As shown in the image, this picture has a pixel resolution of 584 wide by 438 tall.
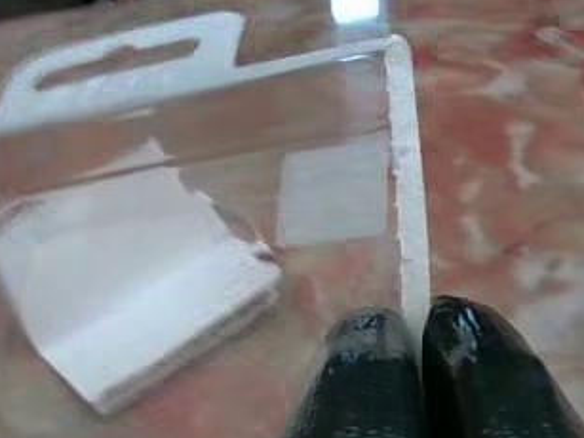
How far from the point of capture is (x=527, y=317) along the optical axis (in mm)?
278

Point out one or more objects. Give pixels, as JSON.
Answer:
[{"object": "clear plastic blister tray", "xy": [118, 199]}]

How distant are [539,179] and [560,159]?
2.5cm

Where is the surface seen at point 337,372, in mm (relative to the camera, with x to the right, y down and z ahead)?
(4, 14, 70)

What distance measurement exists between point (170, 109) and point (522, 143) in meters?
0.289

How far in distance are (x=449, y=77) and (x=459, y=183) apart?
0.149 m

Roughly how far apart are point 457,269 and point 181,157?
17.6cm

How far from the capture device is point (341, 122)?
0.162m

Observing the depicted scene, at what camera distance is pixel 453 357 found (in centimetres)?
7.6

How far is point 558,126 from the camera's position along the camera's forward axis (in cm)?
41.5

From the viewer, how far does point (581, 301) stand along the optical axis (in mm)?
280

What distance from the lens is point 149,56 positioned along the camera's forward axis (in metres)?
0.161

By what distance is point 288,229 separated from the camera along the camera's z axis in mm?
179

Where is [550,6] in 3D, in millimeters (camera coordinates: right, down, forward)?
(205, -168, 609)

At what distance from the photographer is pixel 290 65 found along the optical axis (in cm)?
15.1
